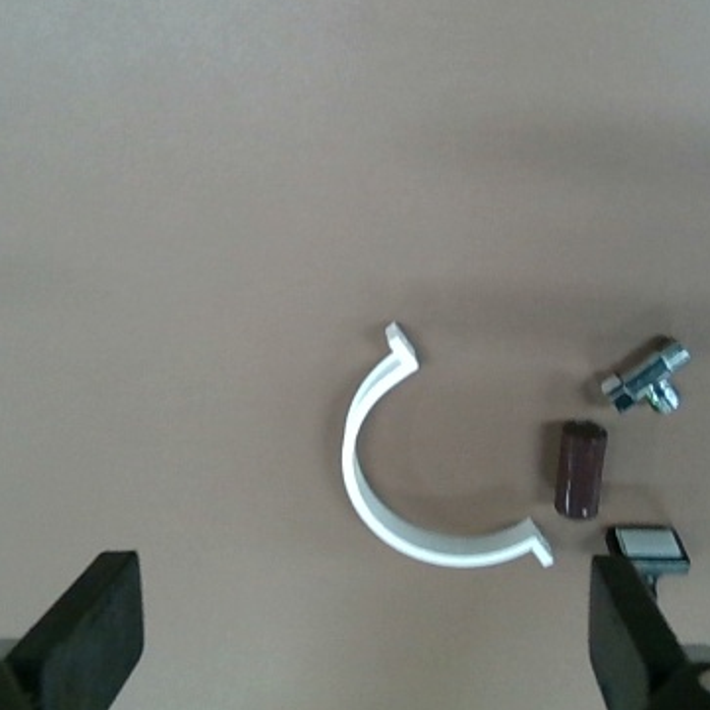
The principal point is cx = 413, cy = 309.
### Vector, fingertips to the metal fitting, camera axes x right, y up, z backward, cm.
(16.2, 1.7, -32.3)

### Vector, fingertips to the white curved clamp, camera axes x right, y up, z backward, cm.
(8.5, -9.5, -35.9)

